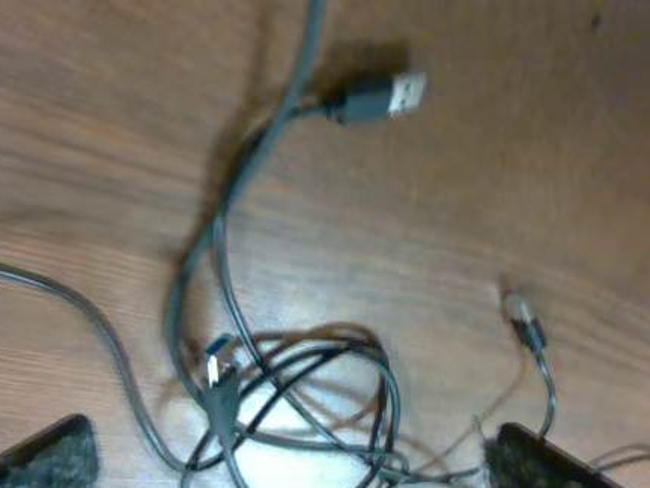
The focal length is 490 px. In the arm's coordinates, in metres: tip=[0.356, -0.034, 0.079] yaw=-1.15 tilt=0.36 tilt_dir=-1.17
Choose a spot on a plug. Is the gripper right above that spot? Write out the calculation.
Plug: at (381, 98)
Going straight down, the gripper lands at: (210, 258)
Gap right in the picture ≈ 0.057 m
Gap up in the picture ≈ 0.053 m
Picture right, in the arm's axes = (cos(yaw), sin(yaw)) = (cos(-1.15), sin(-1.15)) = (0.408, -0.913)
Picture up, in the arm's axes = (-sin(yaw), cos(yaw)) = (0.913, 0.408)
Move = gap right · picture right + gap up · picture up = 0.057 · (0.408, -0.913) + 0.053 · (0.913, 0.408) = (0.072, -0.030) m
Goal = tip + move = (0.356, -0.034) + (0.072, -0.030) = (0.428, -0.064) m
Distance to move = √(0.072² + (-0.030)²) = 0.078 m
Lined up (within 0.02 m)? 0.078 ≥ 0.02, so no
